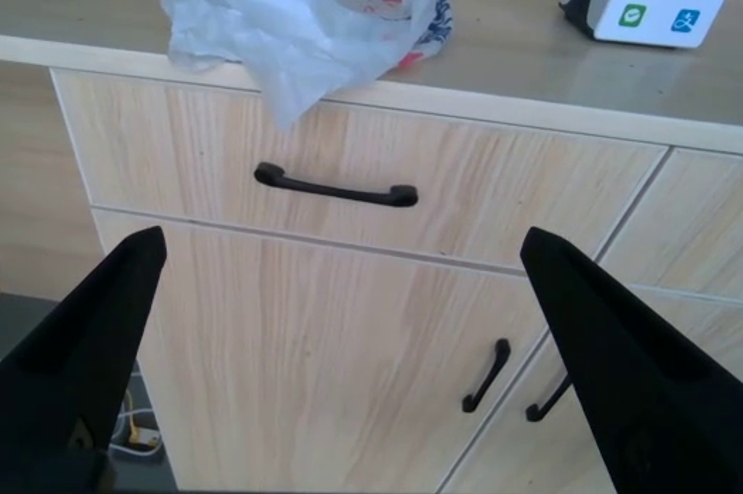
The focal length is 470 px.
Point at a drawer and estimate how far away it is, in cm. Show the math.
Pixel: (174, 143)
Opposite edges: (73, 138), (624, 211)
Span in the image = √((624 - 73)² + (211 - 138)²) = 556 px
True span ≈ 43.2 cm
Distance = focal length × true span / span in the image = 470 × 43.2 / 556 = 36.5 cm
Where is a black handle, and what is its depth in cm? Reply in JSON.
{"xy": [400, 196], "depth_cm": 35.3}
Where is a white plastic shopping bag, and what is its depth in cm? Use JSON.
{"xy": [315, 45], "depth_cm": 27.3}
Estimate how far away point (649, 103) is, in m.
0.314
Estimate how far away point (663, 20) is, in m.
0.397
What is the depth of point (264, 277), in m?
0.450
